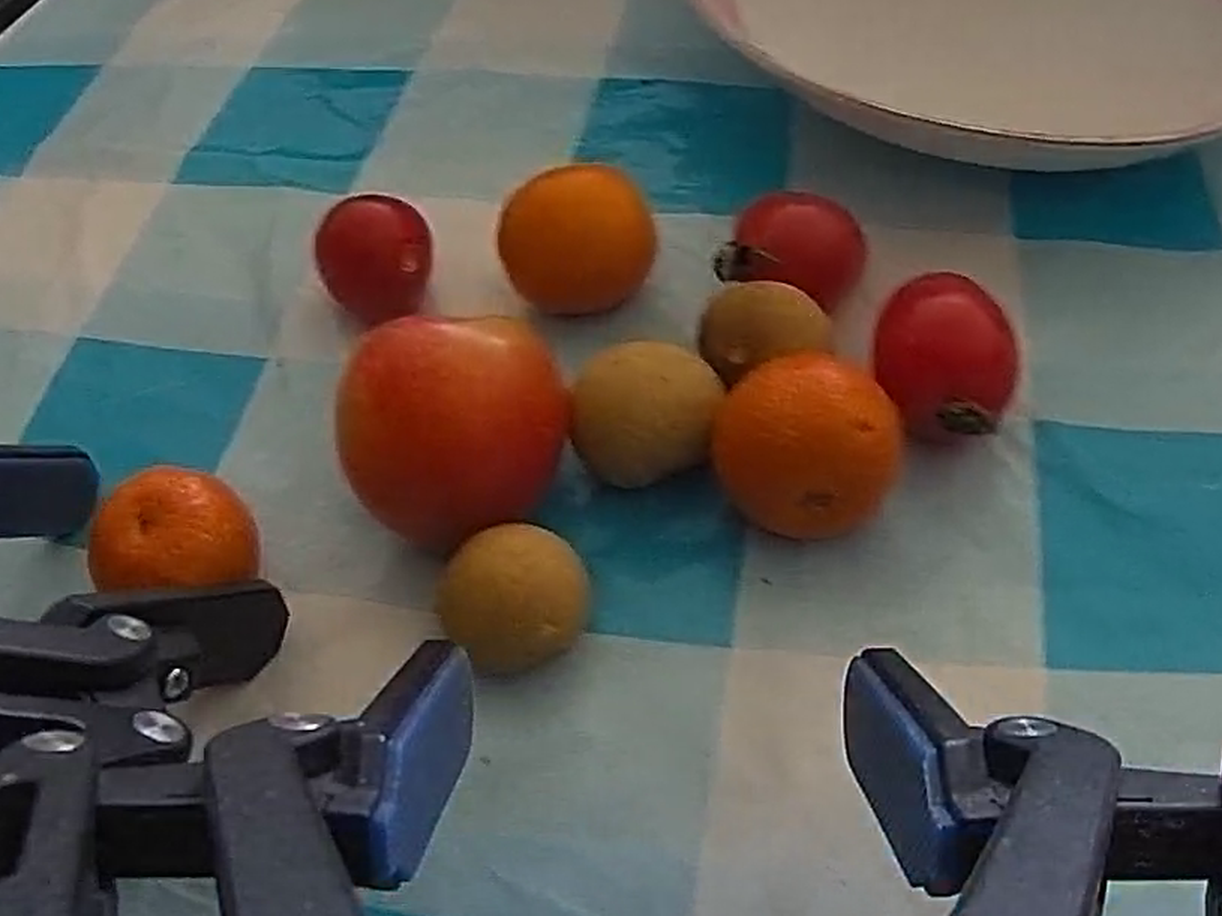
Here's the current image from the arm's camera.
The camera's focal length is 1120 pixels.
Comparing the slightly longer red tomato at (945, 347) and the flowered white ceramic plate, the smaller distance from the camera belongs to the slightly longer red tomato.
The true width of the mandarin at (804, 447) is 3.3 centimetres.
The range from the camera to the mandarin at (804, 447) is 19.0 centimetres.
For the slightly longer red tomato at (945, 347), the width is 2.8 centimetres.
